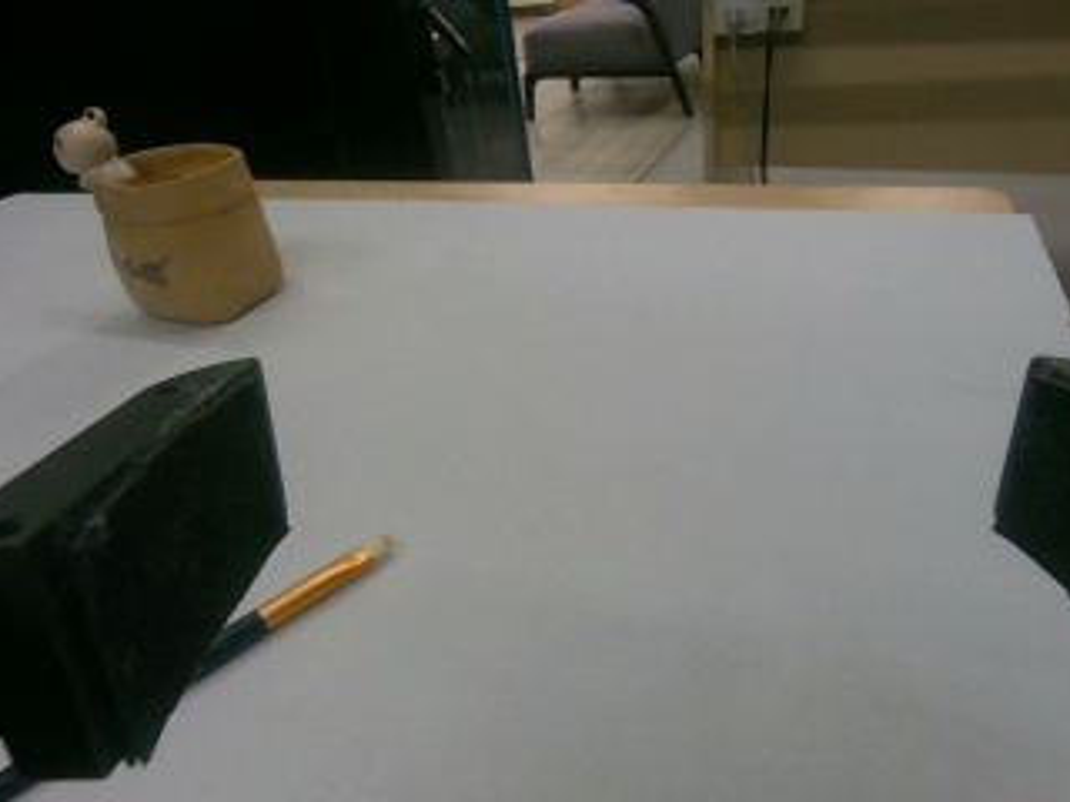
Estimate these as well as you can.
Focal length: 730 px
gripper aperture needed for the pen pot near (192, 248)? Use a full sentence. The true width of the pen pot near (192, 248) is 7.8 cm.
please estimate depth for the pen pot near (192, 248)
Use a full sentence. Looking through the camera, the pen pot near (192, 248) is about 36.1 cm away.
